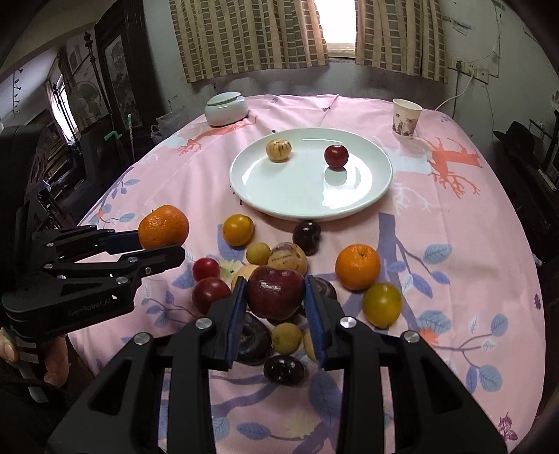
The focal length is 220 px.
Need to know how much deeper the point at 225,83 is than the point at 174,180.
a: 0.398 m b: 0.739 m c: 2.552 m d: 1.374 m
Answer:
b
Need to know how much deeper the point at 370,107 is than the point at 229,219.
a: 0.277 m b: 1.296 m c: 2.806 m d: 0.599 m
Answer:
a
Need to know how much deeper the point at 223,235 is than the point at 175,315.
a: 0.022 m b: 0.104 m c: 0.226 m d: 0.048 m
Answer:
d
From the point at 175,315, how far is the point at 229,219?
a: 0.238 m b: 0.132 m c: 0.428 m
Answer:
b
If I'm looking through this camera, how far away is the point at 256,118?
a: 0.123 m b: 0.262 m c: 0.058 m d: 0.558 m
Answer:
d
